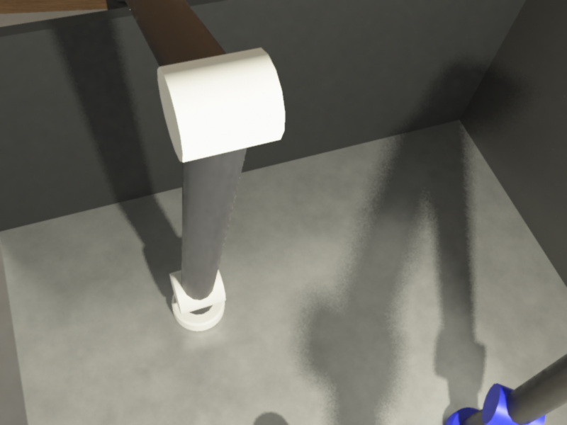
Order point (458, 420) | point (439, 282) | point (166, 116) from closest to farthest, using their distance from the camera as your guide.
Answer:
point (166, 116) < point (458, 420) < point (439, 282)

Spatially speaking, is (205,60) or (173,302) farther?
(173,302)

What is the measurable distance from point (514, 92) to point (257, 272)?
0.676m

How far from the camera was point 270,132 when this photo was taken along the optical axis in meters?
0.465

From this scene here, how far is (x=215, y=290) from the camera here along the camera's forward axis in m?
1.043

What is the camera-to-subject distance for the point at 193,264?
826 millimetres

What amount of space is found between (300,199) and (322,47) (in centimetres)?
36.4

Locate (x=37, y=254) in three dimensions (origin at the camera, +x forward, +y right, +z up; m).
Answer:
(1.176, -0.495, -0.085)

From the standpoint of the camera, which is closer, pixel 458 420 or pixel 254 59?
pixel 254 59

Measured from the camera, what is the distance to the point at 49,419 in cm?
102.0

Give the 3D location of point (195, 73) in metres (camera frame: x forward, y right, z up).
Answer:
(0.439, -0.066, 0.105)

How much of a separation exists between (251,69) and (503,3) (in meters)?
0.888

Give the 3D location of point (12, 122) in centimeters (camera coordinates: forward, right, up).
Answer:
(95.7, -44.5, 14.7)

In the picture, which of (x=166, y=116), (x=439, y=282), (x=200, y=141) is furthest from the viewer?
(x=439, y=282)

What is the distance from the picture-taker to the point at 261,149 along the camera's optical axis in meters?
1.277

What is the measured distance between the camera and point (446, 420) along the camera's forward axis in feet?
3.558

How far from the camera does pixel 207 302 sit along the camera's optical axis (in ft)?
3.440

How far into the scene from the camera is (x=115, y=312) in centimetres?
113.1

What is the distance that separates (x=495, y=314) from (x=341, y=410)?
389 millimetres

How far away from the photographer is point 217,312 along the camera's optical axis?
3.659ft

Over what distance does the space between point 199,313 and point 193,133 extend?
719 mm

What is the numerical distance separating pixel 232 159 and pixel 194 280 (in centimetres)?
43.0

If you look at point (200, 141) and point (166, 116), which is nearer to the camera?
point (200, 141)
